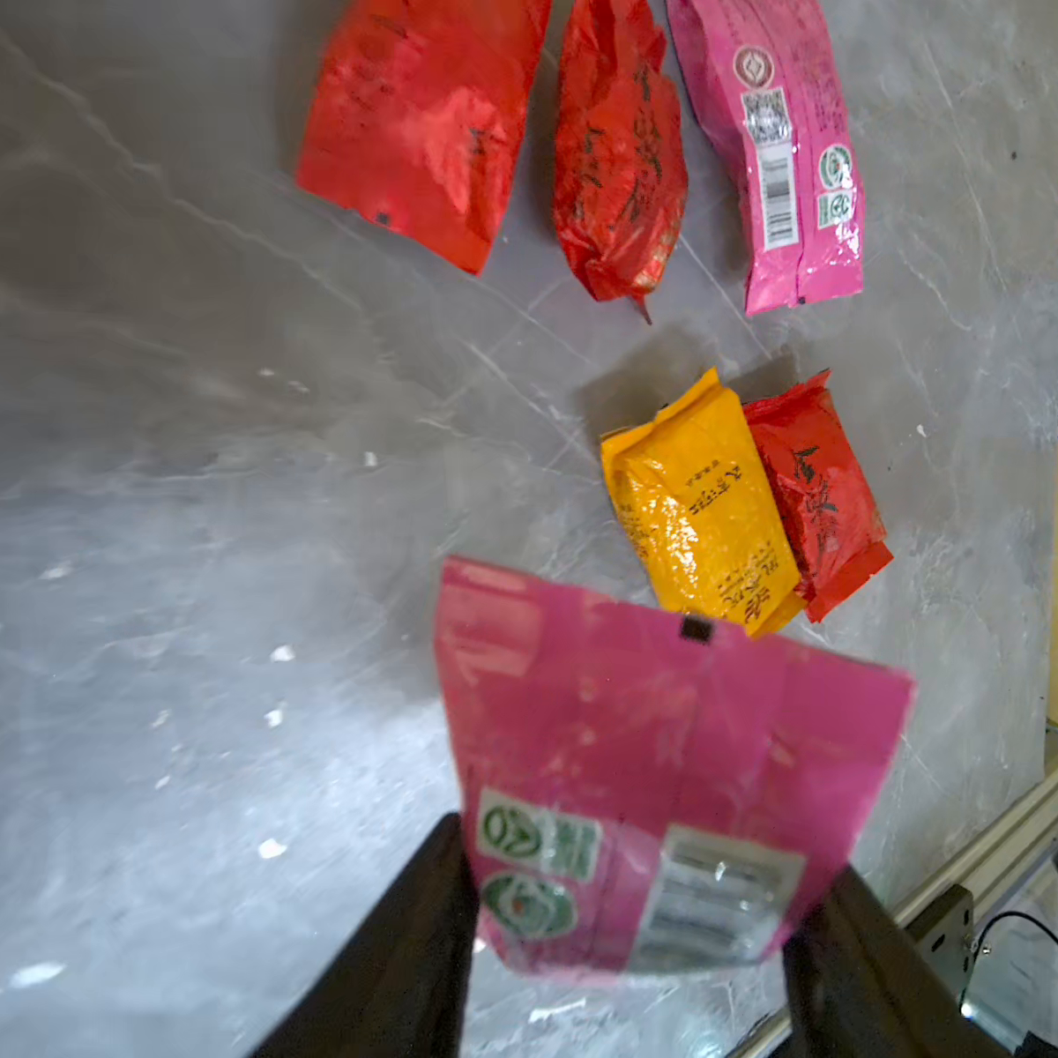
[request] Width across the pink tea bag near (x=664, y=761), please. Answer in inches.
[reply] About 1.9 inches, judging by the image.
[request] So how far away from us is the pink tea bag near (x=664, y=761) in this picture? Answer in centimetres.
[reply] About 6.7 centimetres from the camera.
